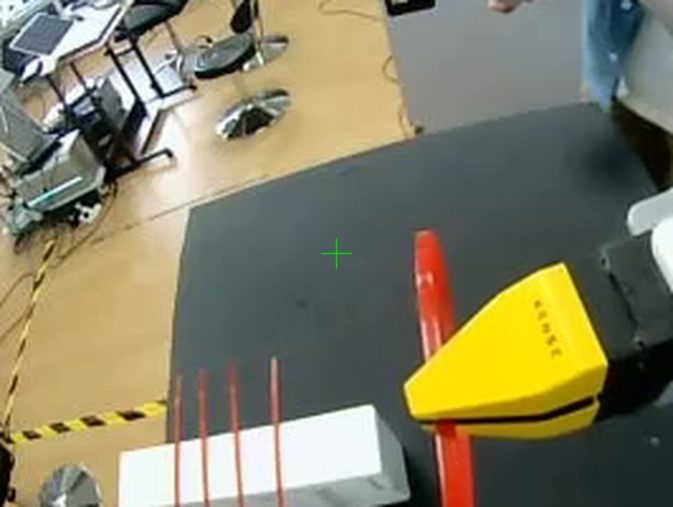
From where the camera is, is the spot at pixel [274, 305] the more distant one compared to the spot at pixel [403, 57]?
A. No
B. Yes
A
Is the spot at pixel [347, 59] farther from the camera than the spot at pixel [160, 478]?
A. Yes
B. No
A
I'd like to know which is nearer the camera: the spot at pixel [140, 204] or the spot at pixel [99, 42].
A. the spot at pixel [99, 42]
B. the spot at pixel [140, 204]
A
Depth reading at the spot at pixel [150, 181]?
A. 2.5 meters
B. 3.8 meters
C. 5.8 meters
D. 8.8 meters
A
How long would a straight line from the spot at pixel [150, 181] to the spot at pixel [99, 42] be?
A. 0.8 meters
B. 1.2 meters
A
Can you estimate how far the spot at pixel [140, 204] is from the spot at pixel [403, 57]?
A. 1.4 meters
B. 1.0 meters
A
